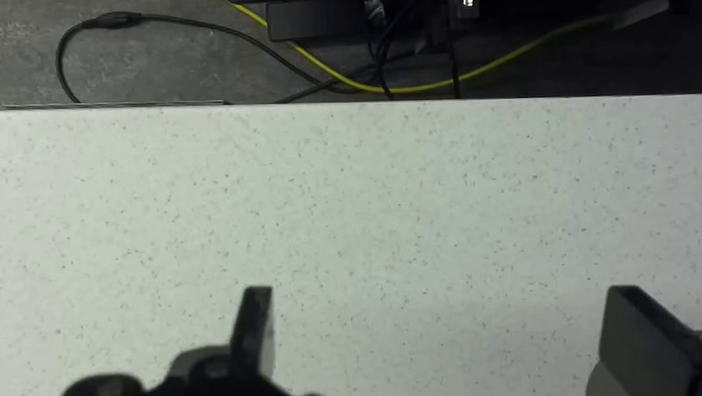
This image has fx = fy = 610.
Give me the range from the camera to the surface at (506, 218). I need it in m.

approximately 0.405 m

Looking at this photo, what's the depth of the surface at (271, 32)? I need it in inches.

approximately 48.7 in

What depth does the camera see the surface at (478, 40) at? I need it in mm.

approximately 1300 mm

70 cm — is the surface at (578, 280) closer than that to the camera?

yep

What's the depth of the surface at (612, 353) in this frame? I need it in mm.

approximately 158 mm

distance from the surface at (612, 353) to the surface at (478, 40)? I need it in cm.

approximately 121.5 cm

